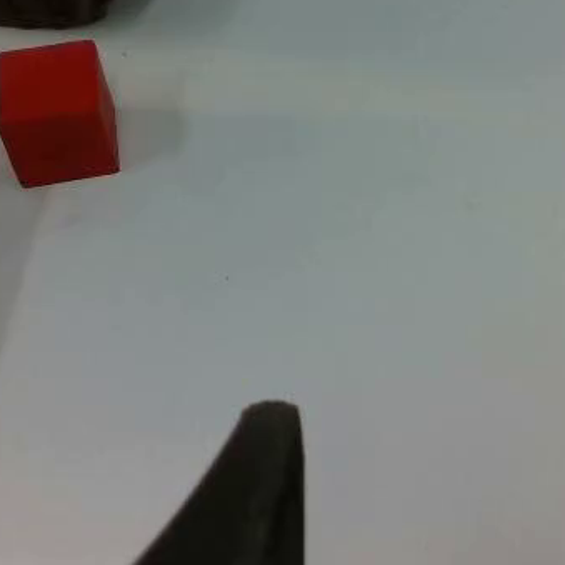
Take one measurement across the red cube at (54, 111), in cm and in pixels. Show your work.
Real size ≈ 6.6 cm
Edges: (44, 47), (65, 182)
Size in pixels = sqrt((65 - 44)^2 + (182 - 47)^2) = 137 px
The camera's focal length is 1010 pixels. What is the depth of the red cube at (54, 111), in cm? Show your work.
Distance from the camera = focal length * real size / size in pixels = 1010 * 6.6 / 137 = 48.7 cm
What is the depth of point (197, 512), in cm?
8.9
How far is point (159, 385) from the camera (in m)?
0.43
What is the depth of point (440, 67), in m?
0.55
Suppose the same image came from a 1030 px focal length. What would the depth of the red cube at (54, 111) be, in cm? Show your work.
Distance from the camera = focal length * real size / size in pixels = 1030 * 6.6 / 137 = 49.6 cm
